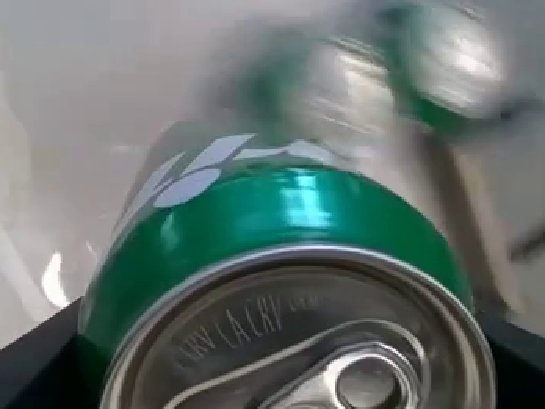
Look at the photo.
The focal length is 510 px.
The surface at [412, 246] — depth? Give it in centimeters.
7.7 cm

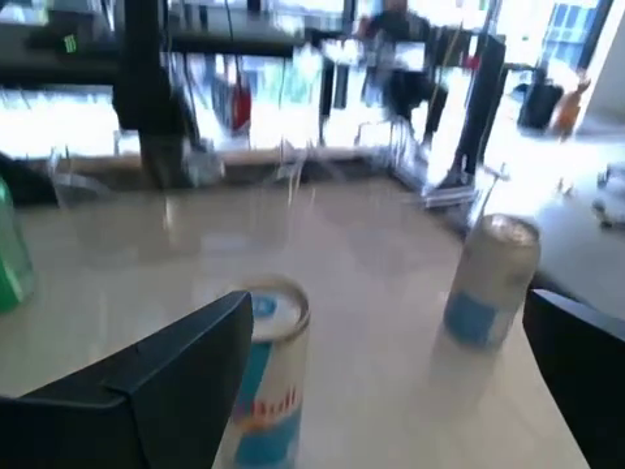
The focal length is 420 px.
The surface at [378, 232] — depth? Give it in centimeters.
59.4 cm

